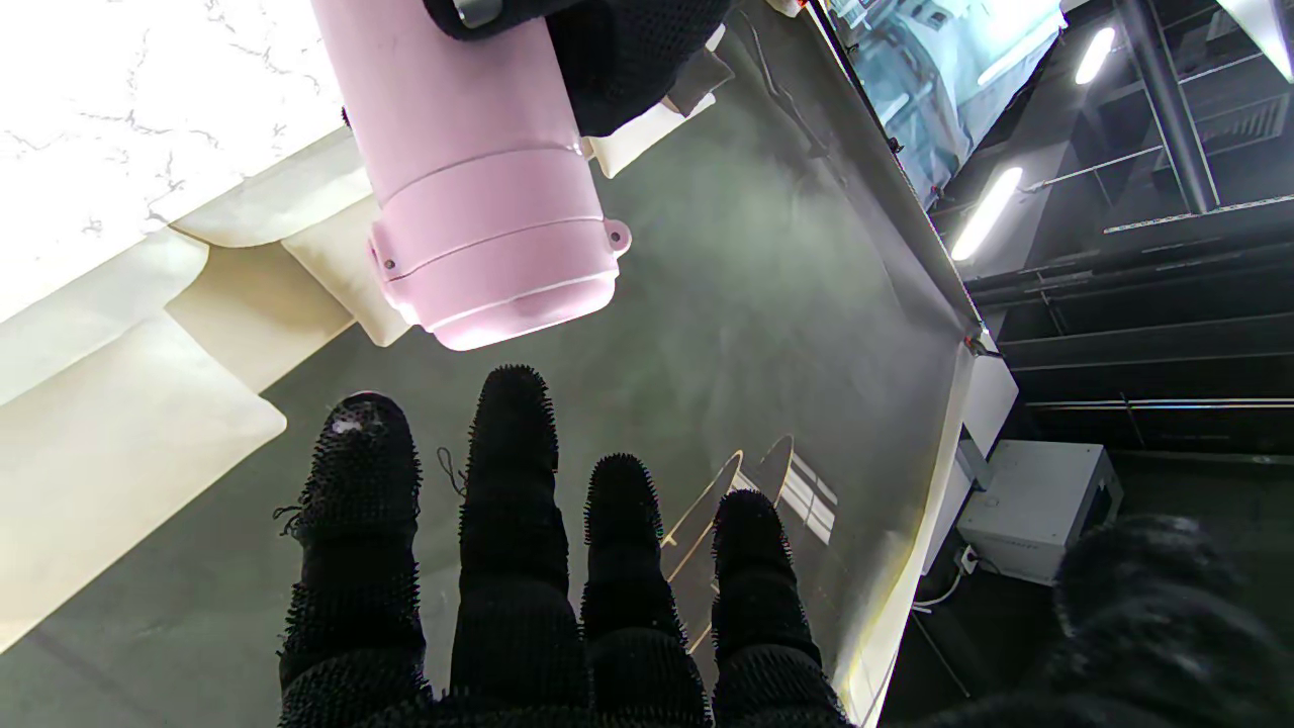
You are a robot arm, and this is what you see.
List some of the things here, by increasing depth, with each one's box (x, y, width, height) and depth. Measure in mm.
1. clear plastic sheet: [829, 0, 236, 209]; 2112 mm
2. white metal box: [957, 440, 166, 145]; 2168 mm
3. fluorescent light: [978, 12, 90, 75]; 2426 mm
4. fluorescent light: [1076, 27, 40, 59]; 3501 mm
5. fluorescent light: [951, 167, 72, 94]; 3506 mm

